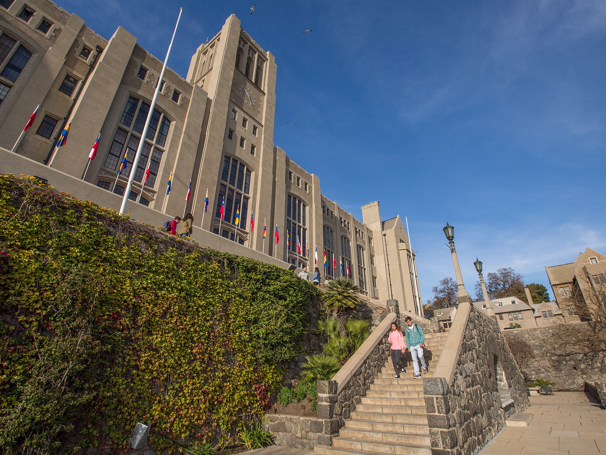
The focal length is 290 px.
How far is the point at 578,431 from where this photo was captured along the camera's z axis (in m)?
8.98

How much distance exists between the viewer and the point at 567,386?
26949 millimetres

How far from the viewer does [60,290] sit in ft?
19.2

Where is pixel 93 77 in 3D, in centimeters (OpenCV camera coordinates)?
(-1296, -930, 1877)

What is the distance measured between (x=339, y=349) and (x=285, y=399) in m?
2.77

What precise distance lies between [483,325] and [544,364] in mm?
25451

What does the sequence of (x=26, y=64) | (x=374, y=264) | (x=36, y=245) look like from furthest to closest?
(x=374, y=264), (x=26, y=64), (x=36, y=245)

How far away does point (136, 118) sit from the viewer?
70.8 ft

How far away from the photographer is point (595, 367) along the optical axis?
84.1 feet

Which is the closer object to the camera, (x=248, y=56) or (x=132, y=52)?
(x=132, y=52)

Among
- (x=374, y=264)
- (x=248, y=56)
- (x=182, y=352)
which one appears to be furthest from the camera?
(x=374, y=264)

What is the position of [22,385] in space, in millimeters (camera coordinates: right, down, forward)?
(-4717, 2670, 5146)

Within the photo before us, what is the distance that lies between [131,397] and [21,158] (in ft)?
30.5

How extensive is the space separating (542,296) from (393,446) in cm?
6641

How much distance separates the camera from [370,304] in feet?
49.5

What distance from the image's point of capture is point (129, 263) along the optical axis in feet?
24.7

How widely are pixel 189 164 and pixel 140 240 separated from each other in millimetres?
15637

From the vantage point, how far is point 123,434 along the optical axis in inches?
240

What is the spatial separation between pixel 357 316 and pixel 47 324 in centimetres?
1180

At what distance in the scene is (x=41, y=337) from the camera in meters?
5.53

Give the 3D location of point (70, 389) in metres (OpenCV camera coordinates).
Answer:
(-4.14, 2.89, 5.41)

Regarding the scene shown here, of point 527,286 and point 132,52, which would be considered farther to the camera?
point 527,286

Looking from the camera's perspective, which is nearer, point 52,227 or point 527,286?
point 52,227
